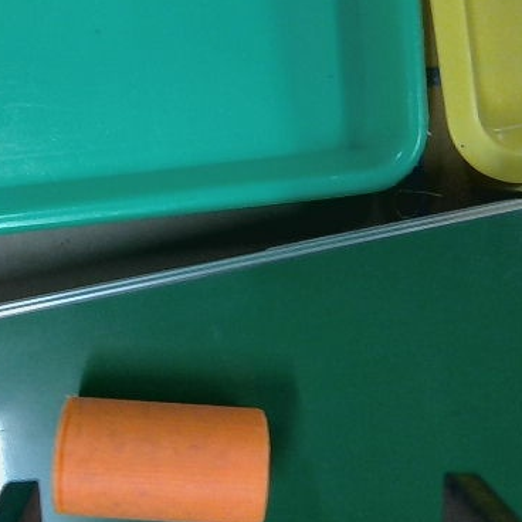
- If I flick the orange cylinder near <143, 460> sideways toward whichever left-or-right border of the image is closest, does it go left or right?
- Left.
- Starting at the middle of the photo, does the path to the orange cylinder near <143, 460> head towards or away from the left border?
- Towards.
